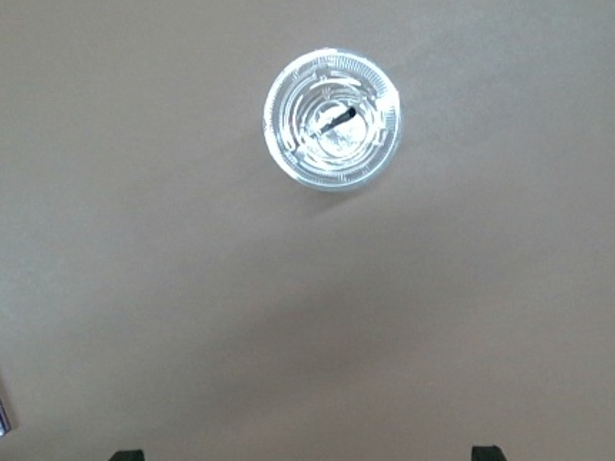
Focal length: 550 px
### What distance separates pixel <22, 117> from the camera?
1. 1162 mm 2. 566 mm
2

### Measure the straight-line distance from pixel <511, 133> to pixel <417, 150>.
1. 44 mm 2. 91 mm
2

### what is distance between pixel <22, 117> and pixel <196, 44>
1. 134 mm 2. 267 mm 3. 189 mm 4. 377 mm
3

### How far away does pixel <511, 133> sit from the point where this was shot?
1. 1968 mm 2. 1261 mm 3. 808 mm 4. 517 mm
4

### For pixel <427, 4> and pixel <136, 380>, which is farther from the camera?
1. pixel <136, 380> 2. pixel <427, 4>
1

### how far away is pixel <196, 44> from the camera in this shot
1. 538 mm 2. 248 mm 3. 1170 mm
1

